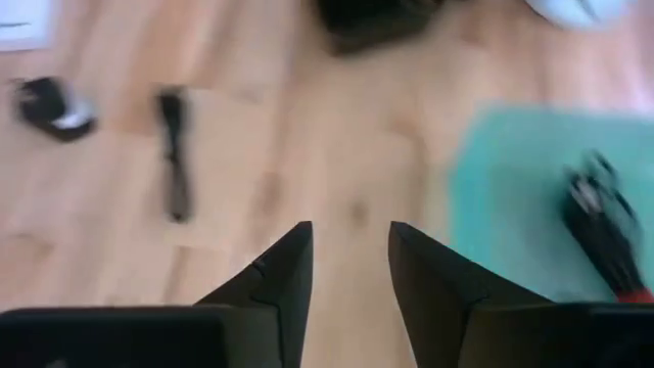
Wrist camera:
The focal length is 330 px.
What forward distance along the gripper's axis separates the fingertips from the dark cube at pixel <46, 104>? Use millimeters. 139 millimeters
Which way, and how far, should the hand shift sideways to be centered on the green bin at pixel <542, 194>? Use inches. right by 5.9 inches
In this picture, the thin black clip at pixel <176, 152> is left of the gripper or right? left
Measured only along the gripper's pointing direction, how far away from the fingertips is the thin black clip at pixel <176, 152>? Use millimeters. 153 millimeters
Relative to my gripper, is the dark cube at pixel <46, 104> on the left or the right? left
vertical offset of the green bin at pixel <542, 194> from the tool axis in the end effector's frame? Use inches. down by 1.6 inches
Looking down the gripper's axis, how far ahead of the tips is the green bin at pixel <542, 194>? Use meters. 0.132 meters
